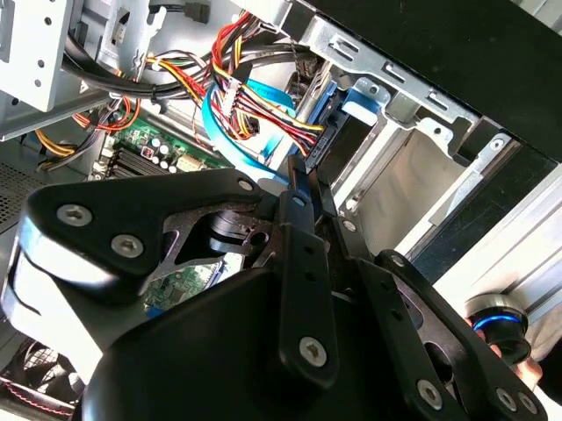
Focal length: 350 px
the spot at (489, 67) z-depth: 0.132 m
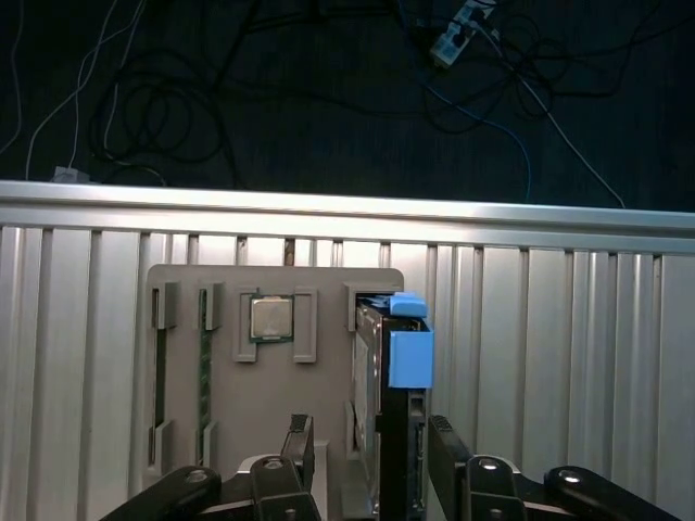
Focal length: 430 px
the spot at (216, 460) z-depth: 0.342 m
